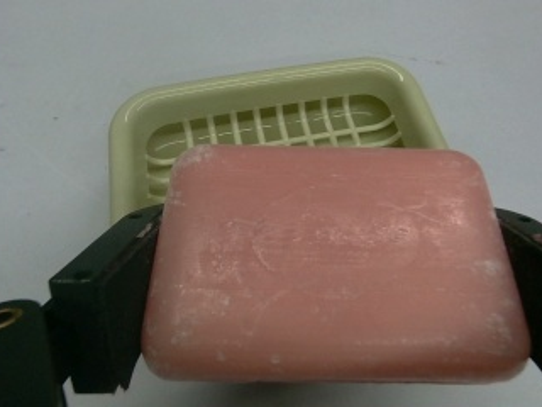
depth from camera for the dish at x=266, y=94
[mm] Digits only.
150
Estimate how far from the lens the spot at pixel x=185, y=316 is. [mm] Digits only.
62
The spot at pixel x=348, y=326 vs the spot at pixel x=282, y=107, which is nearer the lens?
spot at pixel x=348, y=326
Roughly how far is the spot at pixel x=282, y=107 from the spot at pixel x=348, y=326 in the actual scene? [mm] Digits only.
113
